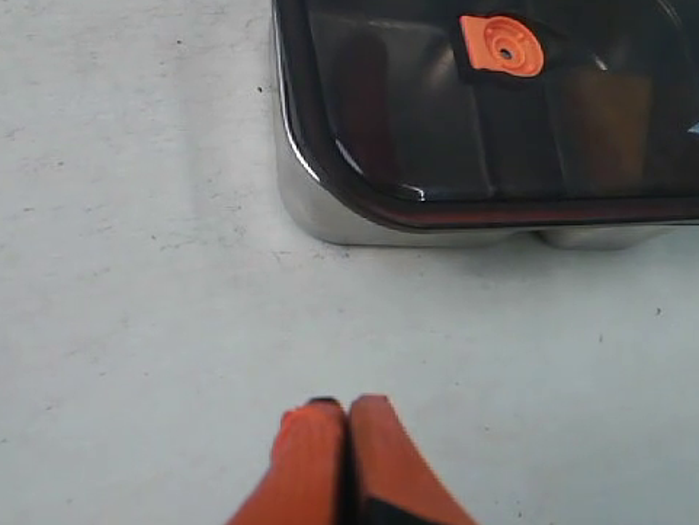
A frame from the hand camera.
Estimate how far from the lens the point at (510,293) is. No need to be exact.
338 millimetres
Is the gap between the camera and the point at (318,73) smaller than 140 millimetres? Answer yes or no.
No
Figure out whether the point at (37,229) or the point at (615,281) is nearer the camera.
The point at (37,229)
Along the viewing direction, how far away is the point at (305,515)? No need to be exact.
81 millimetres
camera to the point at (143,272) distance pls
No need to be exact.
289 millimetres
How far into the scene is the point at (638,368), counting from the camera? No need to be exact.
345 millimetres
